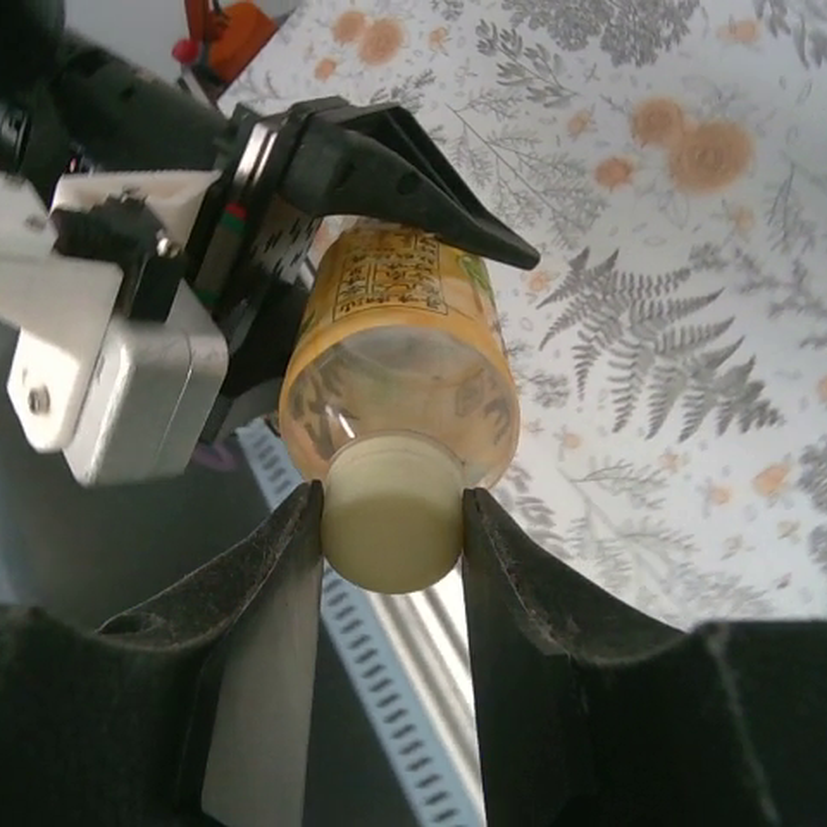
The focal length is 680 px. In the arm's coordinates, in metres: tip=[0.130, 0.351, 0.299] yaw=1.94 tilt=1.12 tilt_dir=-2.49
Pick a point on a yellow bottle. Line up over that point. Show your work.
Yellow bottle: at (395, 329)
Where the gripper would land: (393, 497)
Offset right in the image ≈ -0.002 m
Offset up in the image ≈ 0.039 m
Image right, in the arm's axes = (cos(yaw), sin(yaw)) = (cos(1.94), sin(1.94)) = (-0.361, 0.933)
Image up, in the arm's axes = (-sin(yaw), cos(yaw)) = (-0.933, -0.361)
Move = offset right * image right + offset up * image up = -0.002 * (-0.361, 0.933) + 0.039 * (-0.933, -0.361) = (-0.036, -0.016) m
Goal = tip + move = (0.130, 0.351) + (-0.036, -0.016) = (0.094, 0.335) m
Distance to move = sqrt((-0.036)^2 + (-0.016)^2) = 0.039 m
Lined up to begin with (within 0.02 m)? 0.039 >= 0.02, so no
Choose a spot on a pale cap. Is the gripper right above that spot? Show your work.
Pale cap: at (393, 540)
Where the gripper would land: (393, 497)
Offset right in the image ≈ 0.005 m
Offset up in the image ≈ -0.009 m
Image right, in the arm's axes = (cos(yaw), sin(yaw)) = (cos(1.94), sin(1.94)) = (-0.361, 0.933)
Image up, in the arm's axes = (-sin(yaw), cos(yaw)) = (-0.933, -0.361)
Move = offset right * image right + offset up * image up = 0.005 * (-0.361, 0.933) + (-0.009) * (-0.933, -0.361) = (0.007, 0.008) m
Goal = tip + move = (0.130, 0.351) + (0.007, 0.008) = (0.137, 0.359) m
Distance to move = sqrt(0.007^2 + 0.008^2) = 0.011 m
Lined up (within 0.02 m)? 0.011 < 0.02, so yes
